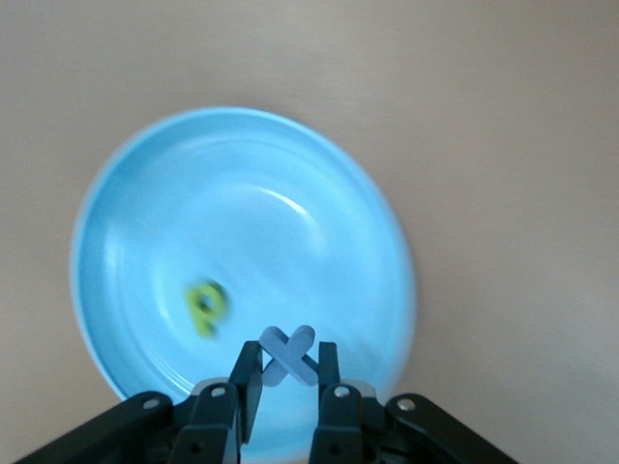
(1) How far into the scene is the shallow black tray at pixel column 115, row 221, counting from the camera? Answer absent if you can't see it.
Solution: absent
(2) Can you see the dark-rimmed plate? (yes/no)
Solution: No
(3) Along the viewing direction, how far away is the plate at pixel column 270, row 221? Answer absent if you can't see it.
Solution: 8 inches
